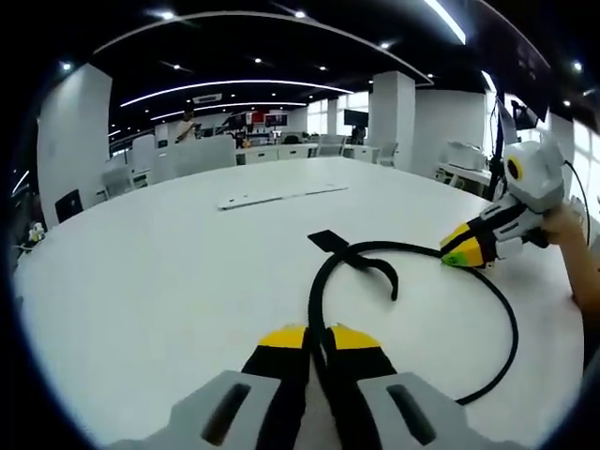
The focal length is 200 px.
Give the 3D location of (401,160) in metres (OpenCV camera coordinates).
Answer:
(1.864, -1.501, 3.776)

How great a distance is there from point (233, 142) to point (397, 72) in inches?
161.76

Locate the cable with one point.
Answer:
(394, 272)

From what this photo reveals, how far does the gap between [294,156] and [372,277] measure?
240.1 cm

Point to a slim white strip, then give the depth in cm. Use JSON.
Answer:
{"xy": [281, 197], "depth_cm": 39.6}

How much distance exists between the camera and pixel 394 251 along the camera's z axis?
0.726 ft

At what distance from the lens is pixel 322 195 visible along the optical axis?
41.3 cm

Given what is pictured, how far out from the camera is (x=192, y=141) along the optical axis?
2.577ft

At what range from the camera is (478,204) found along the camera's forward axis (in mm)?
414

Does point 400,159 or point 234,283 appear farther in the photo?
point 400,159

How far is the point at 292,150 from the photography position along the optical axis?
2.328 metres

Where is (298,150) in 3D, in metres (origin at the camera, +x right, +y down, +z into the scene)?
(-0.207, -1.017, 2.362)

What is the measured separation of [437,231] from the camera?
0.883 ft

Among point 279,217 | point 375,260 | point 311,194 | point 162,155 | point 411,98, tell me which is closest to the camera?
point 375,260

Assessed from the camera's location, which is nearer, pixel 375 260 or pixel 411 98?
pixel 375 260

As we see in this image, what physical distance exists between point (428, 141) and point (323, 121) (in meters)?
3.417

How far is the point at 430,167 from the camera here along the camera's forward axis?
162.18 inches

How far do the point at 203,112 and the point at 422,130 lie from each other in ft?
22.274

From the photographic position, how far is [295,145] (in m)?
2.352
